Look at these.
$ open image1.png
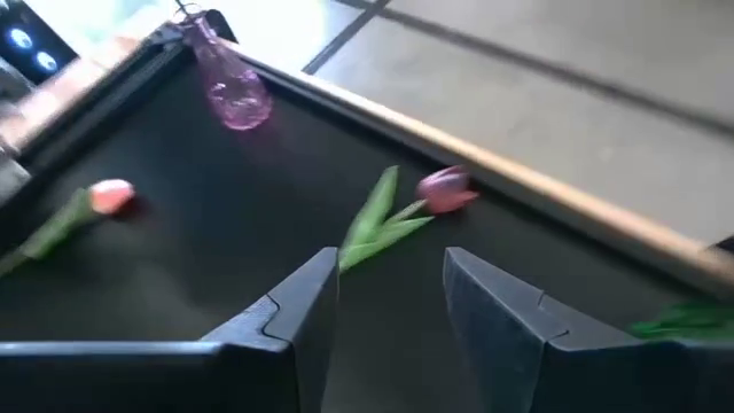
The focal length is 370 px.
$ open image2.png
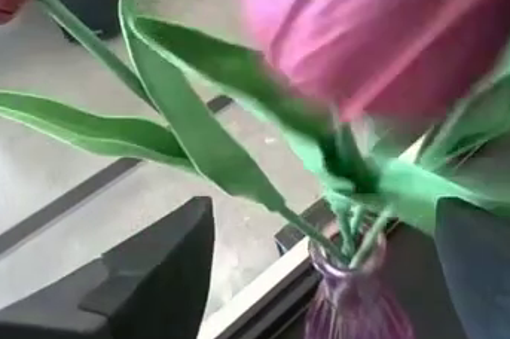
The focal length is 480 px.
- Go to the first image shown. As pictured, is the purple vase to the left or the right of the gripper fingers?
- left
